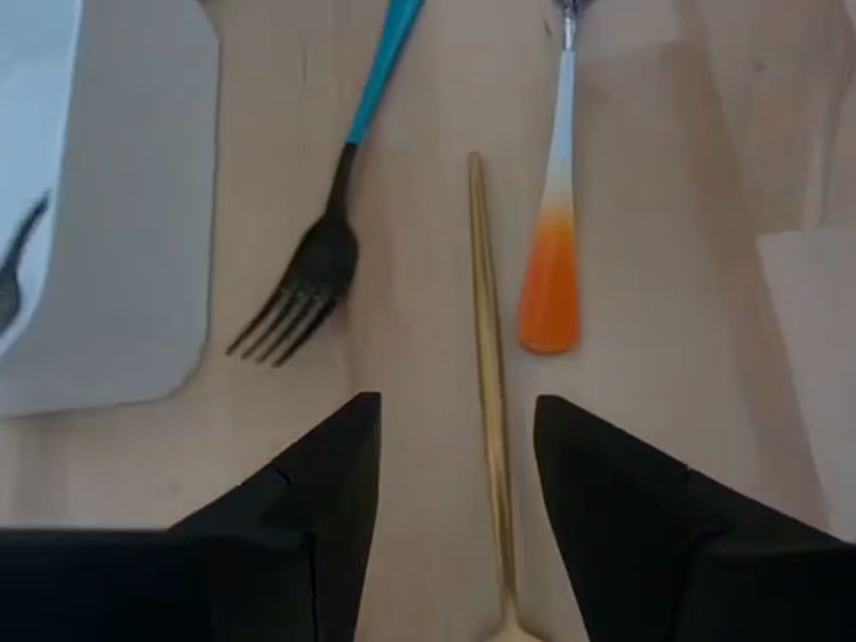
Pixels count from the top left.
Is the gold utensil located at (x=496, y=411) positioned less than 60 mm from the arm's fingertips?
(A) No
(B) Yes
A
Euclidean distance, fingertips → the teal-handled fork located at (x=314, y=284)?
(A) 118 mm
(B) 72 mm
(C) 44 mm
A
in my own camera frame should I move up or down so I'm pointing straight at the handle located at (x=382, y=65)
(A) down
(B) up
B
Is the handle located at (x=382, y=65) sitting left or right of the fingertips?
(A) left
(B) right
A
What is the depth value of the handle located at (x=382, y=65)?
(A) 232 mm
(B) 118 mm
A
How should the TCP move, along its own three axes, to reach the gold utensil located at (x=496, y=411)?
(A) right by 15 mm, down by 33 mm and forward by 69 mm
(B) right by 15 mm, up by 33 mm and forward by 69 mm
A
